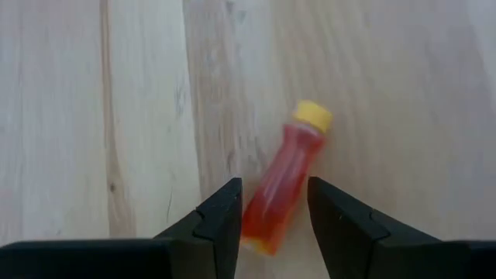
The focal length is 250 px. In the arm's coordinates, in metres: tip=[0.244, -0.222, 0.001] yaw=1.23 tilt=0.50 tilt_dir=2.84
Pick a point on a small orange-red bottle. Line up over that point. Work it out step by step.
Small orange-red bottle: at (288, 167)
Going straight down, the gripper lands at: (273, 185)
Offset right in the picture ≈ 0.007 m
Offset up in the picture ≈ 0.008 m
Picture right, in the arm's axes = (cos(yaw), sin(yaw)) = (cos(1.23), sin(1.23)) = (0.334, 0.942)
Picture up, in the arm's axes = (-sin(yaw), cos(yaw)) = (-0.942, 0.334)
Move = offset right × picture right + offset up × picture up = 0.007 × (0.334, 0.942) + 0.008 × (-0.942, 0.334) = (-0.005, 0.009) m
Goal = tip + move = (0.244, -0.222) + (-0.005, 0.009) = (0.239, -0.213) m
Length of the move = √((-0.005)² + 0.009²) = 0.010 m
Lined up already (within 0.02 m)? 0.010 < 0.02, so yes
